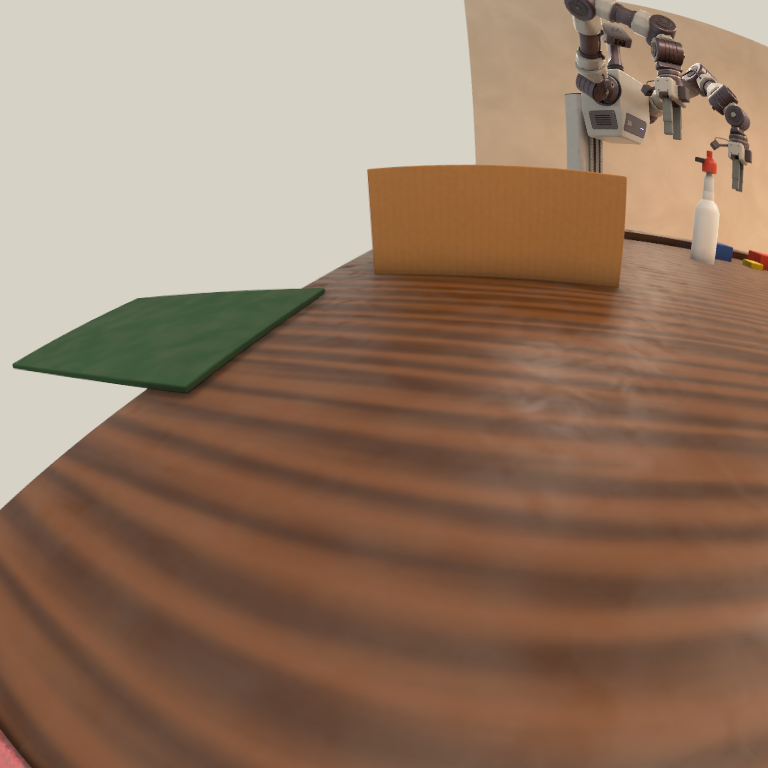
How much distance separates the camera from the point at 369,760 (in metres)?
0.068

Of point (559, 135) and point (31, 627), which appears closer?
point (31, 627)

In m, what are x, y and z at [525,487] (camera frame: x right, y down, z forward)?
(0.061, 0.045, 0.158)

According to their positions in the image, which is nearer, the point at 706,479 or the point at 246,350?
the point at 706,479

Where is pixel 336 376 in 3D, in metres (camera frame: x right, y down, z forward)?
(-0.032, -0.005, 0.263)

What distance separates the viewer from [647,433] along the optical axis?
0.180 m

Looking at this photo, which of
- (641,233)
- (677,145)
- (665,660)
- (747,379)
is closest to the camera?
(665,660)

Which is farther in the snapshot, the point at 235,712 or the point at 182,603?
the point at 182,603

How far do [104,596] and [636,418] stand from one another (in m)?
0.275

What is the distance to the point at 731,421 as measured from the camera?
17.8cm

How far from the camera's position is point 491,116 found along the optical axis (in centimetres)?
239.5

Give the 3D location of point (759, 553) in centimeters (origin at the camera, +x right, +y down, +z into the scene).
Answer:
(15.6, 7.0, 9.8)

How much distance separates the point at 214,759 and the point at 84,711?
0.049 metres

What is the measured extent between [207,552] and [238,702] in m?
0.064

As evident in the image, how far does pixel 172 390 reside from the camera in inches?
9.97

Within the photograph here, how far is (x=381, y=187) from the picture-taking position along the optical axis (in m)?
0.475

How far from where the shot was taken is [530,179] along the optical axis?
16.50 inches

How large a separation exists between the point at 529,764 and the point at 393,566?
82 millimetres

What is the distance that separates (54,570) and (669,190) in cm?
353.9

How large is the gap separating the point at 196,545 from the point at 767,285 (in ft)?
3.417

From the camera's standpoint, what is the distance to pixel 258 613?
11.1 cm

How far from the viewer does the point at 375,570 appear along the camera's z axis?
127 mm

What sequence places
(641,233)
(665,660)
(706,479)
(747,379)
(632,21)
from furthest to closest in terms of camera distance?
(641,233) > (632,21) > (747,379) > (706,479) > (665,660)
